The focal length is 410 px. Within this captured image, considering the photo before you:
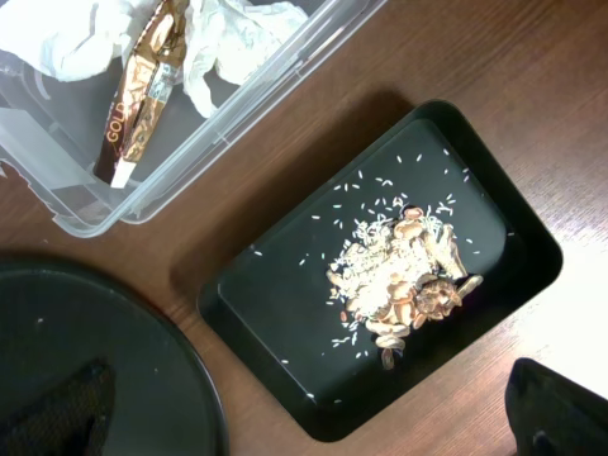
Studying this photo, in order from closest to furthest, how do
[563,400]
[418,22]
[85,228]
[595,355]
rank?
[563,400] < [85,228] < [418,22] < [595,355]

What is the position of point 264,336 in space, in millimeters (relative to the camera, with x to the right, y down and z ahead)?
(-38, 104, 394)

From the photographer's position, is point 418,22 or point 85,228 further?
point 418,22

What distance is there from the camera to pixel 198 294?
15.34 inches

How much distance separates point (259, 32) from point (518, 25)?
0.734 ft

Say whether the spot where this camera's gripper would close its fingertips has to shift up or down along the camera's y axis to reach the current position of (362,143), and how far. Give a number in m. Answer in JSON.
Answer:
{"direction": "up", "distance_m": 0.110}

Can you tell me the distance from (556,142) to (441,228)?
12.8 centimetres

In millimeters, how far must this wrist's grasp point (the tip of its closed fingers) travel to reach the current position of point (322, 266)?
287

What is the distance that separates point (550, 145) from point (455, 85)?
102 millimetres

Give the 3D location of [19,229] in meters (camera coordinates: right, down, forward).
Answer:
(-0.267, 0.002, 0.385)

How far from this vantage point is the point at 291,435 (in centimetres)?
40.9

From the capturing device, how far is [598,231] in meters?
0.374

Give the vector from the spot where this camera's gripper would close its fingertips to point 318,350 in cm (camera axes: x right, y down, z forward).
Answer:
(1.3, 8.2, 29.9)

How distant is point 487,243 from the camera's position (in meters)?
0.373

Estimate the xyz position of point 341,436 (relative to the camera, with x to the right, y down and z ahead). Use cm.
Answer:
(3.3, 18.5, 36.3)

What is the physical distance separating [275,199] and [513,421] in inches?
11.87

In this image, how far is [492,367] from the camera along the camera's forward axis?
1.297 feet

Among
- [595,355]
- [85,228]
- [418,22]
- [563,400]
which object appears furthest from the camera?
[595,355]

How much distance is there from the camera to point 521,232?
1.203ft

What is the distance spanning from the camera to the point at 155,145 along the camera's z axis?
364 mm

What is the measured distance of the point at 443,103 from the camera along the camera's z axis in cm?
32.6

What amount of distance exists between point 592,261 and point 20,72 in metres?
0.541

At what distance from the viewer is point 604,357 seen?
39.2 centimetres

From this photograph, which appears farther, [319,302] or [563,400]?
[319,302]

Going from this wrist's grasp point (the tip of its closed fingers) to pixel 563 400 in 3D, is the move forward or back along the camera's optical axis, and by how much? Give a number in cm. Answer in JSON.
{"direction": "back", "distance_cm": 2.1}

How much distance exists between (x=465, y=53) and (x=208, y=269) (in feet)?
0.986

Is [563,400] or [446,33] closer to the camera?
[563,400]
